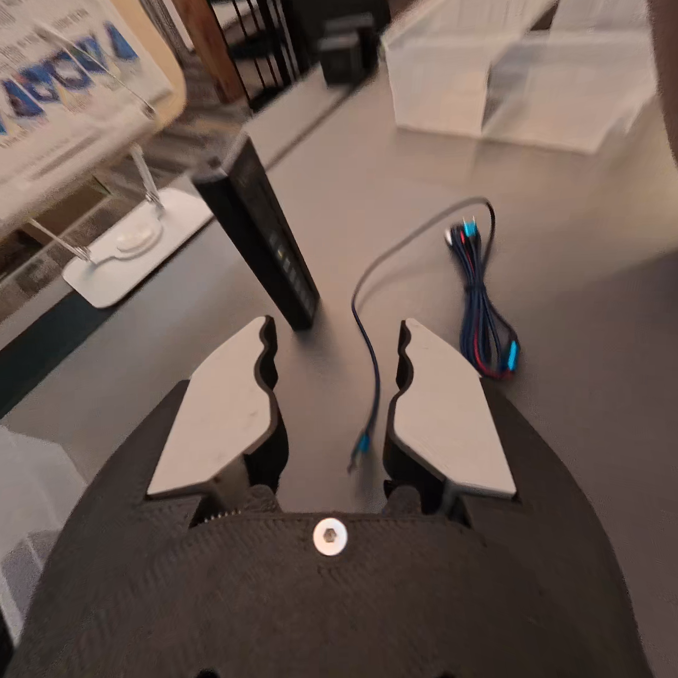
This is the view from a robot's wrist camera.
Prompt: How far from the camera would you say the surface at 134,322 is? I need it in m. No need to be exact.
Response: 0.36 metres.

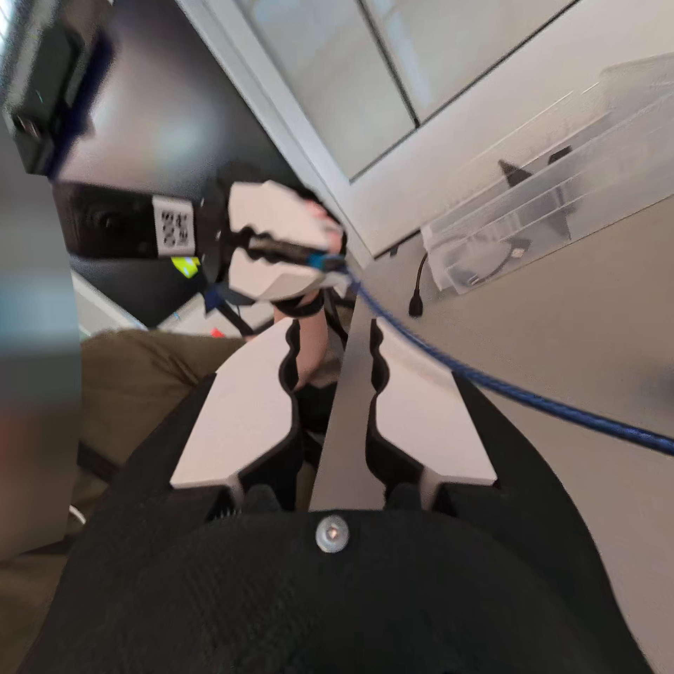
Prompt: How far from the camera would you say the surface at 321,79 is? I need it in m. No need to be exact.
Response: 2.24 metres.

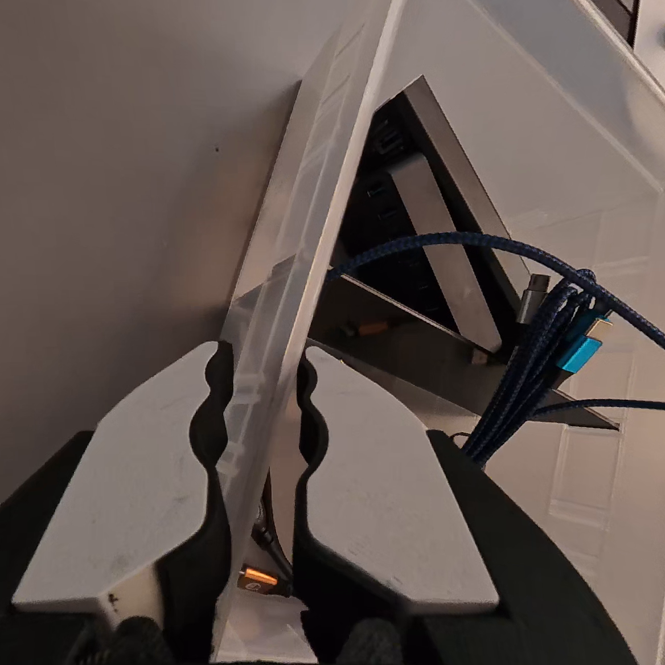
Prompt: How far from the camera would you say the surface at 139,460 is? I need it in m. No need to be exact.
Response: 0.08 metres.

